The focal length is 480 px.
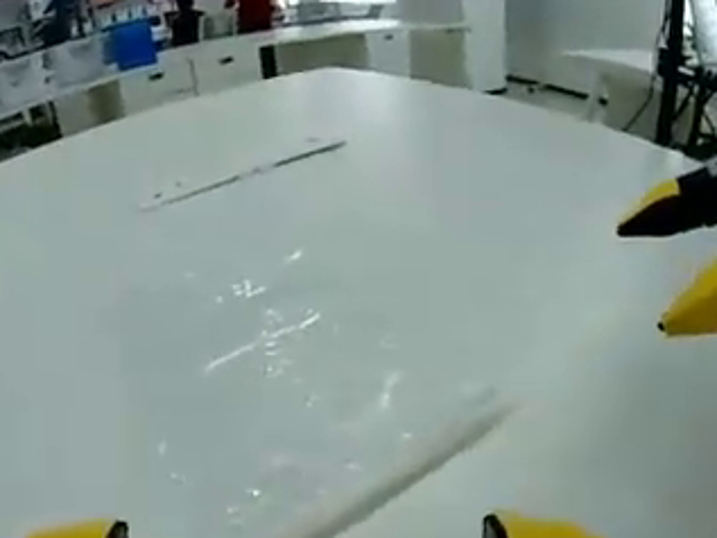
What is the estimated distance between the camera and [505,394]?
267mm

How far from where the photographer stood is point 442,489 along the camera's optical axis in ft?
0.70

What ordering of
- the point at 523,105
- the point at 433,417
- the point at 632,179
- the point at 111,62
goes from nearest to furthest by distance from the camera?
the point at 433,417 → the point at 632,179 → the point at 523,105 → the point at 111,62

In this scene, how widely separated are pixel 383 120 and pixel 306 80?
1.610 ft

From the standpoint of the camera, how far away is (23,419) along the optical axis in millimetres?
240

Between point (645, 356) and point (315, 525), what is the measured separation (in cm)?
24.7

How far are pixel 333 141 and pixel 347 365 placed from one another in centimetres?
46.3

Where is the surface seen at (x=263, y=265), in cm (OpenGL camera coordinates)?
(-7.9, 0.3, -39.2)

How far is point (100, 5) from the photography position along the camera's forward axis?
16.690 ft

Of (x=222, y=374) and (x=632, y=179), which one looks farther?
(x=632, y=179)

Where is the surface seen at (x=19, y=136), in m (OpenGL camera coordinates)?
(-3.011, 1.278, -3.404)

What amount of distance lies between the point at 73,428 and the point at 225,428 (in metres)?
0.10

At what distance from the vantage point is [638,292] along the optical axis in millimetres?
352

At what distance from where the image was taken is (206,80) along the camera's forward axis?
2.45 m

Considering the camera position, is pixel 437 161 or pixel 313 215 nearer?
pixel 313 215

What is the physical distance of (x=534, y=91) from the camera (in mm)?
4638

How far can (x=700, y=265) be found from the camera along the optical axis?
38.9 centimetres

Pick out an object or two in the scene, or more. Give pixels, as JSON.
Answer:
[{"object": "clear plastic zip bag", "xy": [299, 403]}]
